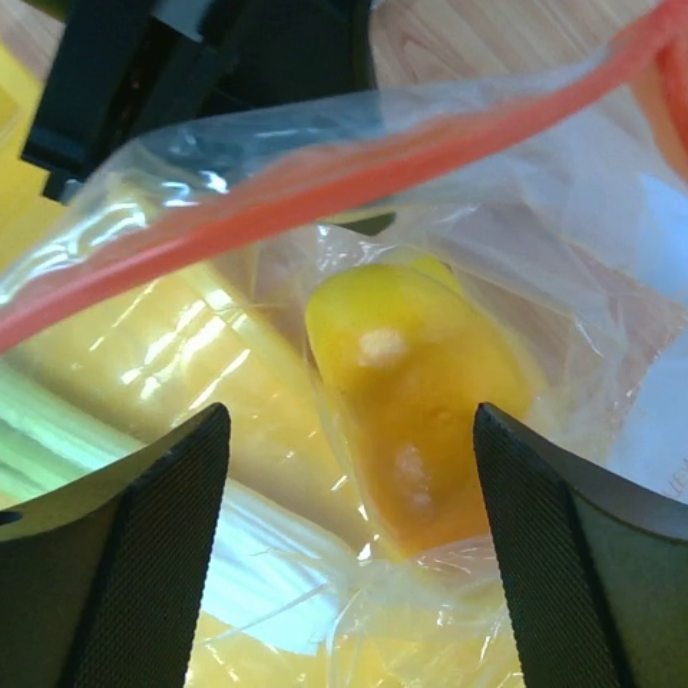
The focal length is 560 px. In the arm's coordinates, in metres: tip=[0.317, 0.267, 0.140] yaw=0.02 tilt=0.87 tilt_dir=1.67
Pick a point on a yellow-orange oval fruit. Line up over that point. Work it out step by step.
Yellow-orange oval fruit: pixel (412, 393)
Going straight down, the gripper lands at: (377, 383)
Error right in the image ≈ 0.016 m
Error up in the image ≈ 0.006 m
Image right, in the arm's axes = (cos(yaw), sin(yaw)) = (cos(0.02), sin(0.02)) = (1.000, 0.020)
Image up, in the arm's axes = (-sin(yaw), cos(yaw)) = (-0.020, 1.000)
Move = error right · image right + error up · image up = 0.016 · (1.000, 0.020) + 0.006 · (-0.020, 1.000) = (0.016, 0.006) m
New position = tip + move = (0.317, 0.267) + (0.016, 0.006) = (0.333, 0.273) m
Distance to move = √(0.016² + 0.006²) = 0.017 m
Already lined up (within 0.02 m)? 0.017 < 0.02, so yes
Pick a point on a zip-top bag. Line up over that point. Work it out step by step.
Zip-top bag: pixel (579, 273)
Going straight down, the gripper lands at: (377, 383)
Error right in the image ≈ 0.095 m
Error up in the image ≈ 0.053 m
Image right, in the arm's axes = (cos(yaw), sin(yaw)) = (cos(0.02), sin(0.02)) = (1.000, 0.020)
Image up, in the arm's axes = (-sin(yaw), cos(yaw)) = (-0.020, 1.000)
Move = error right · image right + error up · image up = 0.095 · (1.000, 0.020) + 0.053 · (-0.020, 1.000) = (0.094, 0.055) m
New position = tip + move = (0.317, 0.267) + (0.094, 0.055) = (0.411, 0.322) m
Distance to move = √(0.094² + 0.055²) = 0.109 m
Already lined up (within 0.02 m)? 0.109 ≥ 0.02, so no
